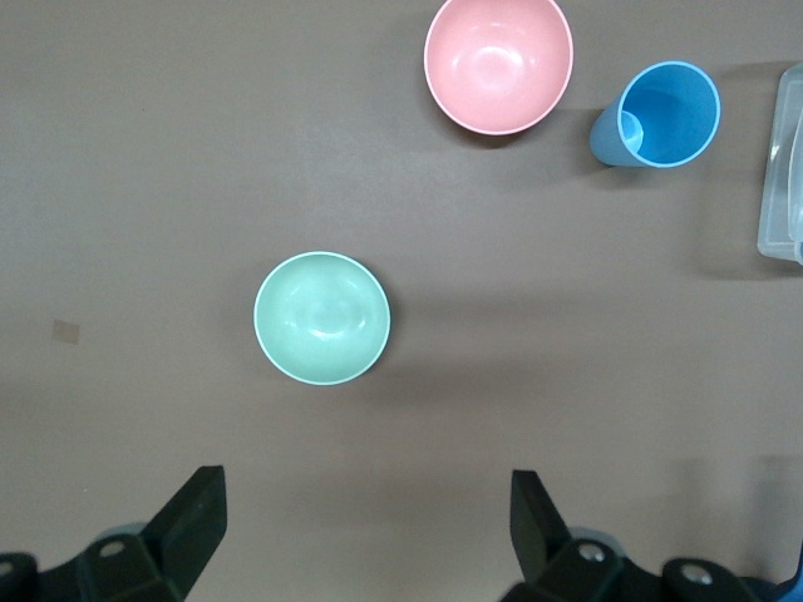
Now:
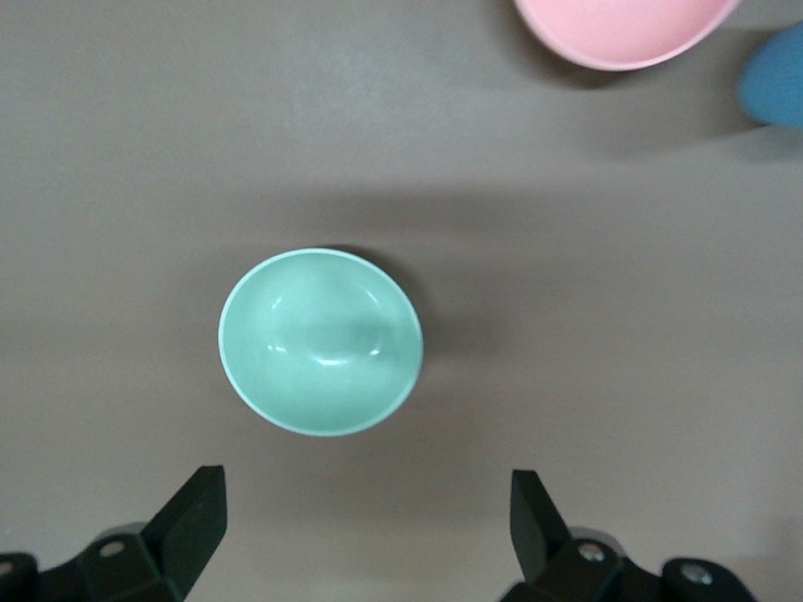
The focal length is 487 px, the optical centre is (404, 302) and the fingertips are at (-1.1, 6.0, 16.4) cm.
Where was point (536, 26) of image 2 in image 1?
[447, 110]
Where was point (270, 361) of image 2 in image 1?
[288, 335]
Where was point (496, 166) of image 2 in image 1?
[437, 199]
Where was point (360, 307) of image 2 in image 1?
[350, 296]
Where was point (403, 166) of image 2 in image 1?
[376, 201]
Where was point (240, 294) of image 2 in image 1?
[268, 284]
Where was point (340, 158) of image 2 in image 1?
[334, 198]
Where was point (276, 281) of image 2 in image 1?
[293, 276]
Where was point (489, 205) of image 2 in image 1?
[434, 224]
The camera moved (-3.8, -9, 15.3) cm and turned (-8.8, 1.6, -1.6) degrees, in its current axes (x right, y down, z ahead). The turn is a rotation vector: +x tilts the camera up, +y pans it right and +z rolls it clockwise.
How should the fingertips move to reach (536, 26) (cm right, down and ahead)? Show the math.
Match in image 1: (447, 110)
Lens distortion: small
Without the rotation = (447, 110) rotated by (8.8, -1.6, 1.6) degrees = (443, 19)
Disparity in x = 443 - 536 = -93 px
Pixels from centre = 443 - 404 = 39 px
Depth = (focal length · move right - pixels from centre · move ahead) / disparity = (487 · (-3.8) - 39 · 15.3) / (-93) = (-1850.6 - 596.7) / (-93) = -2447.3 / (-93) = 26.3 cm
Right of the camera ≈ 7.2 cm
Down from the camera ≈ -15.1 cm
Offset = (right, down, depth) - fingertips = (7.2, -15.1, 26.3) - (-1.1, 6.0, 16.4) = (8.3, -21.1, 9.9) cm
Between the fingers? no
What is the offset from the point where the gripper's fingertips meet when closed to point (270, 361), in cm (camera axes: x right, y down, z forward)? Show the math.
Match in image 1: (288, 335)
Lens distortion: small
Without the rotation = (288, 335) rotated by (8.8, -1.6, 1.6) degrees = (273, 257)
Disparity in y = 257 - 361 = -104 px
Pixels from centre = 257 - 302 = -45 px
Depth = (focal length · move down - pixels from centre · move ahead) / disparity = (487 · (-9) - (-45) · 15.3) / (-104) = (-4383 - (-688.5)) / (-104) = -3694.5 / (-104) = 35.5 cm
Right of the camera = (x - centre x) · depth / focal length = (270 - 404) · 35.5 / 487 = -9.8 cm
Down from the camera = (y - centre y) · depth / focal length = (361 - 302) · 35.5 / 487 = 4.3 cm
Offset = (right, down, depth) - fingertips = (-9.8, 4.3, 35.5) - (-1.1, 6.0, 16.4) = (-8.7, -1.7, 19.1) cm
Between the fingers? no
